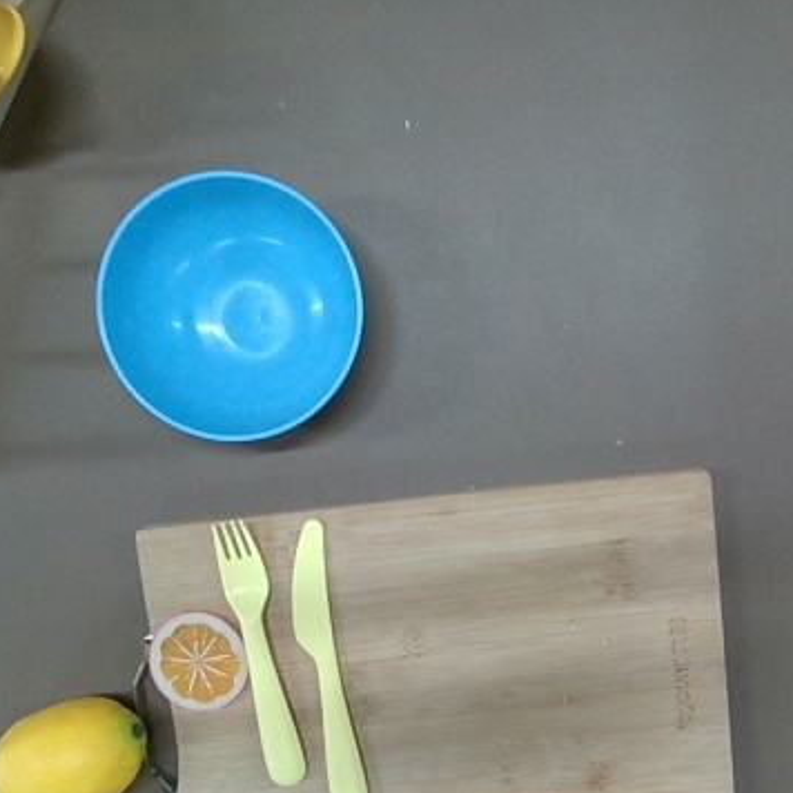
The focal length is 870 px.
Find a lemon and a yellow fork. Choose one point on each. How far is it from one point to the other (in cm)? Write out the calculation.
Lemon: at (67, 760), depth ≈ 46.0 cm
Yellow fork: at (261, 660), depth ≈ 49.2 cm
Offset across the image ≈ 10.7 cm
Depth offset = 49.2 - 46.0 = 3.2 cm
Straight-line distance = √(offset across the image² + depth offset²) = √(10.7² + 3.2²) = 11.2 cm
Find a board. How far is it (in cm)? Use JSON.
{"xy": [513, 676], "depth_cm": 50.2}
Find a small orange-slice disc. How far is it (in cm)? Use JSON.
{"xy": [201, 660], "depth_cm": 49.3}
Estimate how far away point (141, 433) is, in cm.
49.5
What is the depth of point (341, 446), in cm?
49.8
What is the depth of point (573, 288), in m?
0.49
